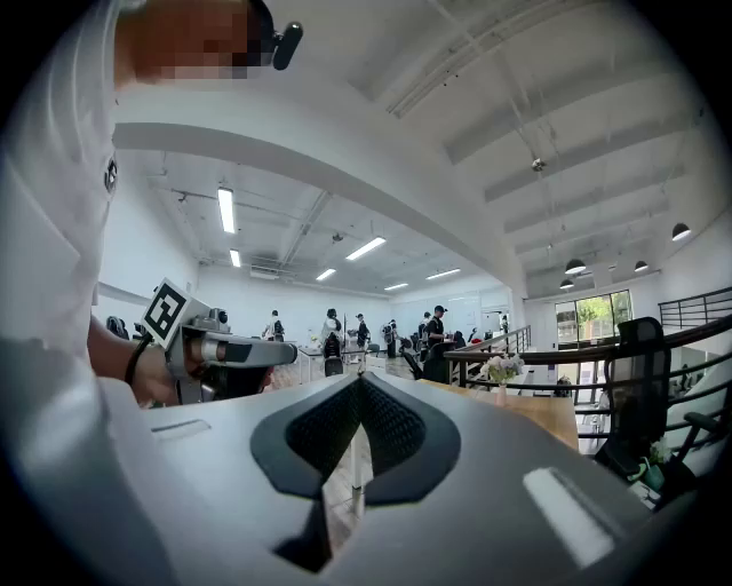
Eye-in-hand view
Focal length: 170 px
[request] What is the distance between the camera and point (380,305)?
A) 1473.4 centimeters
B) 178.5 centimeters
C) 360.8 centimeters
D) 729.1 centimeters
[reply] D
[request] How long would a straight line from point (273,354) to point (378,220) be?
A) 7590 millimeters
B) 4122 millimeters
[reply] B
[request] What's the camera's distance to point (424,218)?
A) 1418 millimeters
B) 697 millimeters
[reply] A
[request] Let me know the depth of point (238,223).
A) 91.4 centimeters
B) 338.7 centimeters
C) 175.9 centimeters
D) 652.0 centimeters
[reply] B
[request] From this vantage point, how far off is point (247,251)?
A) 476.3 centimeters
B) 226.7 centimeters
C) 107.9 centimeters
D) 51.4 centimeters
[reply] A
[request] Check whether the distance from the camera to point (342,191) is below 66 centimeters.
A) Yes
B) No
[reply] B
